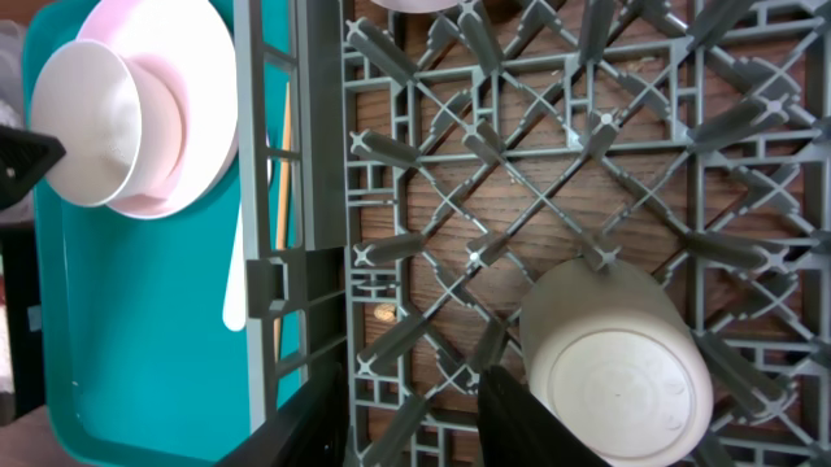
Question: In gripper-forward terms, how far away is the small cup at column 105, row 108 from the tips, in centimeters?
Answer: 28.9 cm

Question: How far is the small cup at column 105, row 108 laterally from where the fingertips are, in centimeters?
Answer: Left by 26.0 cm

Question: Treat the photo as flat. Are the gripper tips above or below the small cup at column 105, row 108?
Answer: Below

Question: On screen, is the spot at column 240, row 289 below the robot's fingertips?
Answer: No

